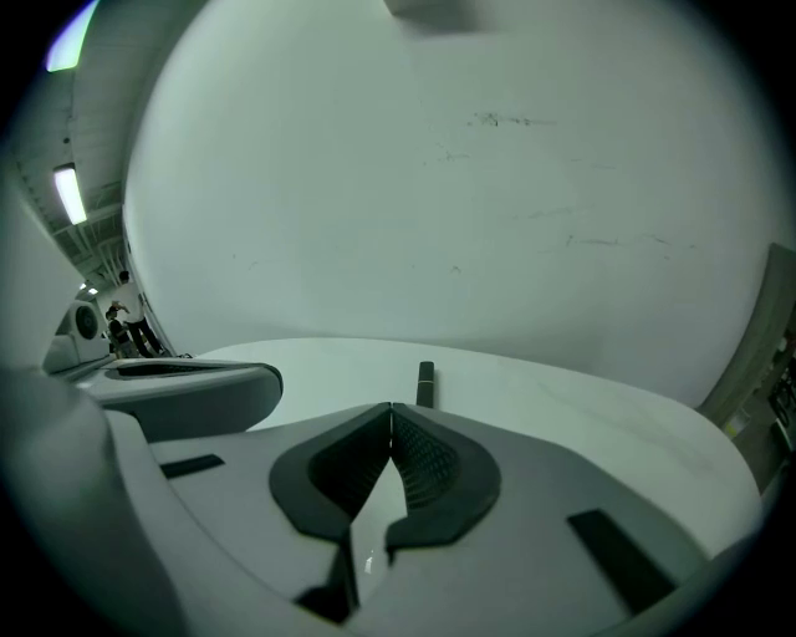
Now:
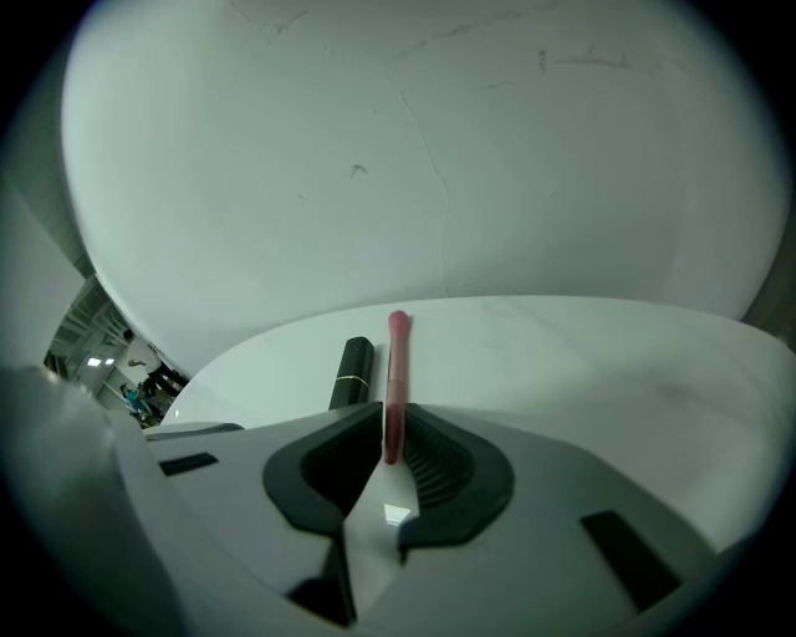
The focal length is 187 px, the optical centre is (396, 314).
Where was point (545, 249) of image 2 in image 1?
[536, 337]
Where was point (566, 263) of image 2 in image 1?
[547, 347]
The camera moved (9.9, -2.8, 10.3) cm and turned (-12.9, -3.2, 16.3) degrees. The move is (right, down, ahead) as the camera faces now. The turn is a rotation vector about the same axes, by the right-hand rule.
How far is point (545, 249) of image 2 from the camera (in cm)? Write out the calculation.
In image 1: (536, 337)
Lens distortion: too large to triangulate
Depth by eye ≈ 13.6 cm
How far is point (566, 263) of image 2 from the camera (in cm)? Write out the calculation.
In image 1: (547, 347)
Lens distortion: too large to triangulate
Depth by eye ≈ 13.9 cm
